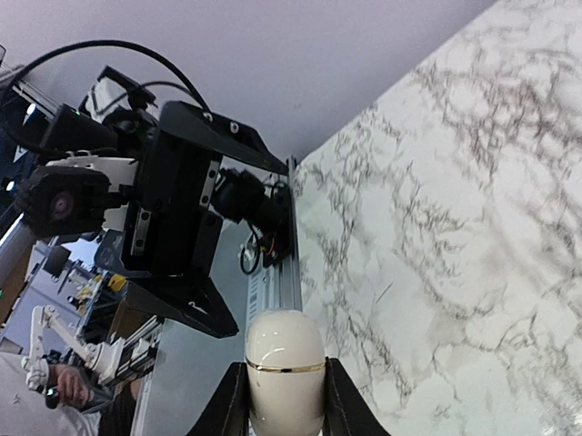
[request] Pixel (80, 352) and pixel (30, 183): distance, in cm?
[reply] Roughly 98.9 cm in a straight line.
[request] How far from the camera would you say pixel (30, 183) is, in cm?
[reply] Approximately 11.9 cm.
[request] From the viewpoint of this shot, is pixel (386, 196) under 60 cm away?
[reply] yes
[request] Depth check: is pixel (164, 180) in front of pixel (323, 102) from the camera's point of view?
[reply] yes
